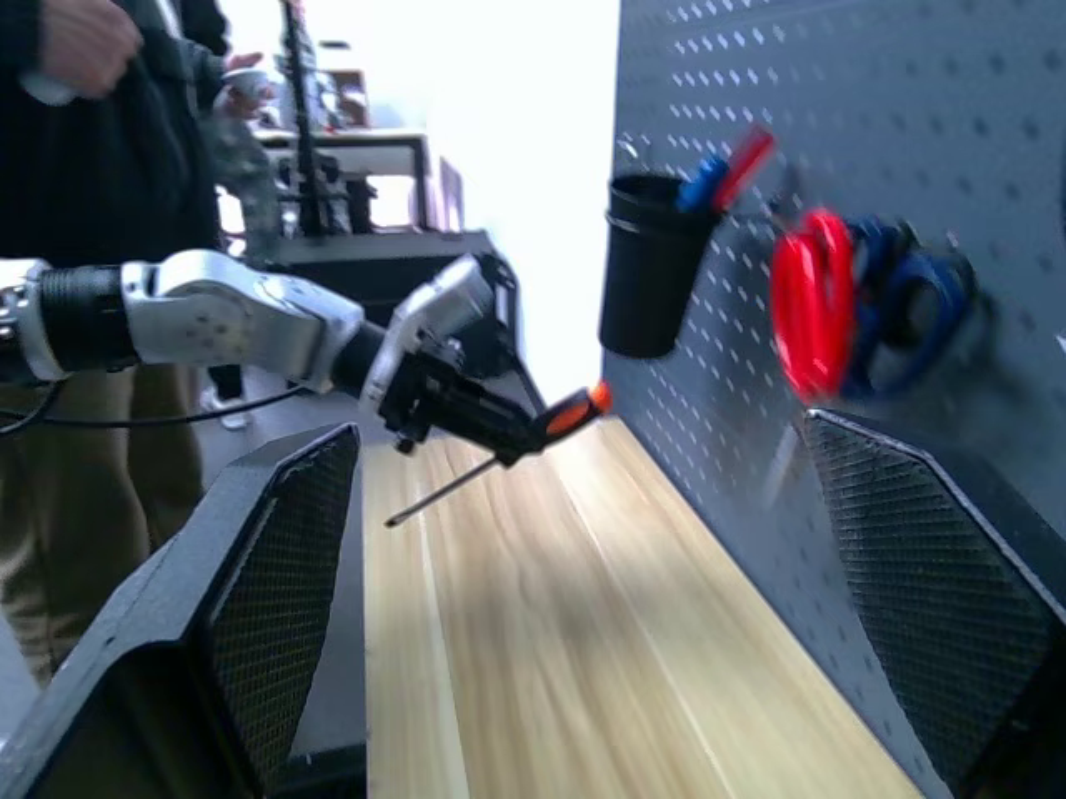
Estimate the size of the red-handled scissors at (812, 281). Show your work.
Real span ≈ 8.8 cm
Opposite edges: (811, 214), (815, 398)
Span in the image = √((815 − 811)² + (398 − 214)²) = 184 px
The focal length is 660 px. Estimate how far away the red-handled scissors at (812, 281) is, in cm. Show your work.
Depth = focal length × real span ÷ span in the image = 660 × 8.8 ÷ 184 = 31.6 cm
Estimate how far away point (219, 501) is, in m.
0.072
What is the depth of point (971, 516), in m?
0.068
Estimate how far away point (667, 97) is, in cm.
54.6
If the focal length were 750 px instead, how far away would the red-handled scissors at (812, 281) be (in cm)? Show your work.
Depth = focal length × real span ÷ span in the image = 750 × 8.8 ÷ 184 = 35.9 cm
